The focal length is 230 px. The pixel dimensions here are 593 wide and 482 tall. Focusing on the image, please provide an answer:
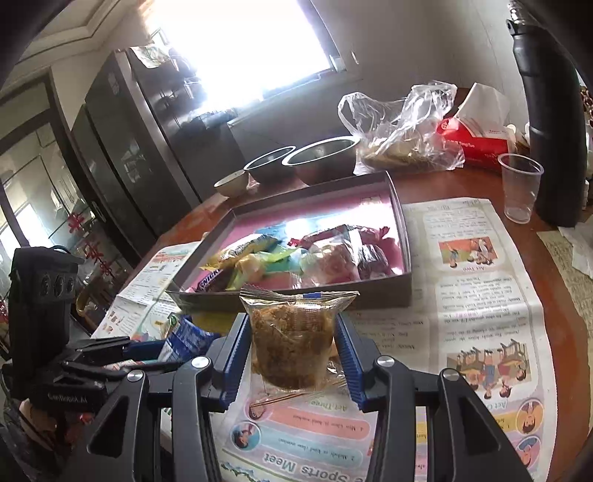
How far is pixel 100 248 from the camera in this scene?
1.357 m

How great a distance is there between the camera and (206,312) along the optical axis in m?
0.277

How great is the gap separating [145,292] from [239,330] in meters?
0.428

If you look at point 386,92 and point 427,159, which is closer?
point 427,159

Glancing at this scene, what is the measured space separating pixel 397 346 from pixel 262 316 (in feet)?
0.377

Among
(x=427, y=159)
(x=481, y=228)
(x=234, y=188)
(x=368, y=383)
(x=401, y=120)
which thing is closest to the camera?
(x=368, y=383)

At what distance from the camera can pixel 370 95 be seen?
1.011 m

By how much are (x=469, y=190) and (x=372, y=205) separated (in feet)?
0.548

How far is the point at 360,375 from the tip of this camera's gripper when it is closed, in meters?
0.062

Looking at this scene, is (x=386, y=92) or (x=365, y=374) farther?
(x=386, y=92)

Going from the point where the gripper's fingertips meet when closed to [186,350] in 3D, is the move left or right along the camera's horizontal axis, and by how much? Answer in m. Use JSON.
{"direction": "left", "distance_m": 0.082}

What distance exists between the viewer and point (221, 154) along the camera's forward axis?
1248mm

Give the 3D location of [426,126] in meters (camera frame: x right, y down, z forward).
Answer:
(0.196, -0.197, 0.253)

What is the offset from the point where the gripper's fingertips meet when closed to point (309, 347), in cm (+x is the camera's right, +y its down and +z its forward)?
(0.7, 0.8, -2.0)

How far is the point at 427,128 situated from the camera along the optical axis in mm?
255

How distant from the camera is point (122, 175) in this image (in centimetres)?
101.4

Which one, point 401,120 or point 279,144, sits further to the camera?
point 279,144

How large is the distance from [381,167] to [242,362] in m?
0.424

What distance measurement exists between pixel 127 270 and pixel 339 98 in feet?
6.826

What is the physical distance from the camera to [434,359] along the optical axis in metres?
0.135

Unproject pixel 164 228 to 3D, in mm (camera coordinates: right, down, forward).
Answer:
(-782, -186, 1211)

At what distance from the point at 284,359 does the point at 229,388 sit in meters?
0.043

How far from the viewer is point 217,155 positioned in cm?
121.5

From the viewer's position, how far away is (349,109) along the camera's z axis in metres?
0.345

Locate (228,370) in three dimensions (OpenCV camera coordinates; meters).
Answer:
(-0.024, 0.041, 0.075)

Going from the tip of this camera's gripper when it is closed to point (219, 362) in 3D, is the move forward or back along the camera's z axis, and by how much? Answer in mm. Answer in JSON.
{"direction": "back", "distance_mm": 51}

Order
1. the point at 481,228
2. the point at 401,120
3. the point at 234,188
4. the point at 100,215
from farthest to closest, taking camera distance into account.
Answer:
the point at 100,215 → the point at 234,188 → the point at 401,120 → the point at 481,228
